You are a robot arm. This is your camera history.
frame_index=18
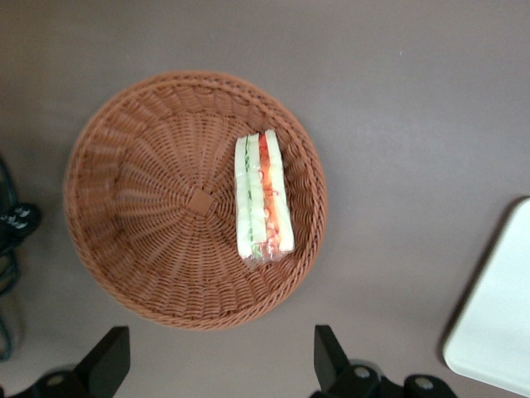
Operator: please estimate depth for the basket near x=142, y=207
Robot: 0.393 metres
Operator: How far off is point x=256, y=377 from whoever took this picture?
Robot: 0.454 metres
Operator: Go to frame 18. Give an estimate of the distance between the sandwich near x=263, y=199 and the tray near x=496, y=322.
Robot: 0.382 metres
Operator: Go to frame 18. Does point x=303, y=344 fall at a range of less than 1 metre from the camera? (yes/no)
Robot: yes
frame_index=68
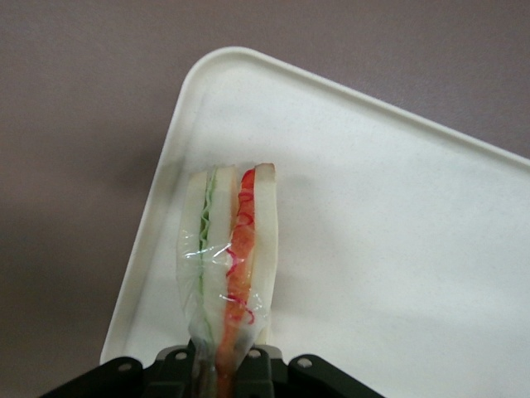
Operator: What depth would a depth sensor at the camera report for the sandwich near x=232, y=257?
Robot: 0.147 metres
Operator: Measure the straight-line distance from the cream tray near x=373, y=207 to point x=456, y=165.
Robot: 0.058 metres
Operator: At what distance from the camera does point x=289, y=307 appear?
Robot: 0.230 metres
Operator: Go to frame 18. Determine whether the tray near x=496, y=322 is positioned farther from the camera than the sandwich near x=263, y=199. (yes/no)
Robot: yes
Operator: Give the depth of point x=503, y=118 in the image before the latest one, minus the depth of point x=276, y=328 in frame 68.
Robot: 0.163 metres
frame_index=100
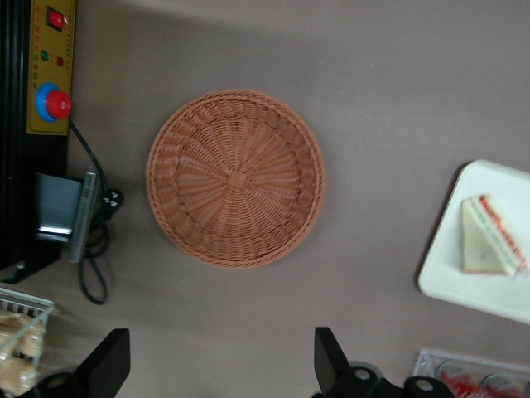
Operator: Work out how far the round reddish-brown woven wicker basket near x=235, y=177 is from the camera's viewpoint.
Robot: 0.556 metres
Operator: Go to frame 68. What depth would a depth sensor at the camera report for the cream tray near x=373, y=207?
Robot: 0.213 metres
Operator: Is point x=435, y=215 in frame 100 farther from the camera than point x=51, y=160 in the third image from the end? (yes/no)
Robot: yes
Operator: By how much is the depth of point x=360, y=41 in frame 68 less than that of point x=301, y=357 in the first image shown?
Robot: 0.253 metres
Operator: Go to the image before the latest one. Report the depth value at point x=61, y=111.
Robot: 0.220 metres
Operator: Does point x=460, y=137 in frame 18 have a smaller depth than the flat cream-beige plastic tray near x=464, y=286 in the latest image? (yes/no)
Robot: yes
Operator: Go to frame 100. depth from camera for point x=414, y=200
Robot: 0.586 metres
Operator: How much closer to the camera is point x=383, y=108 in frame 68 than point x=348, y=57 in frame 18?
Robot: 0.183 metres
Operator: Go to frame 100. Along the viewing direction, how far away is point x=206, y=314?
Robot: 0.625 metres
